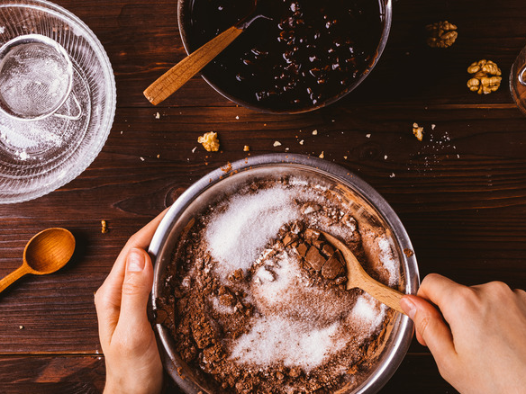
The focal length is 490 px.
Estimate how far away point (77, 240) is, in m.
0.40
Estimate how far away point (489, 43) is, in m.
0.40
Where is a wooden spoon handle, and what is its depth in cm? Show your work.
Pixel: (189, 67)
Opposite edges: (147, 99), (239, 28)
Size in the image = sqrt((239 - 147)^2 + (99 - 28)^2) = 116 px
Physical size ≈ 7.8 cm
Depth = focal length * physical size / size in the image = 490 * 7.8 / 116 = 32.9 cm
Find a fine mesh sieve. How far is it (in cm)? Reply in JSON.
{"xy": [30, 76], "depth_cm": 38.8}
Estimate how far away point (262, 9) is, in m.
0.34
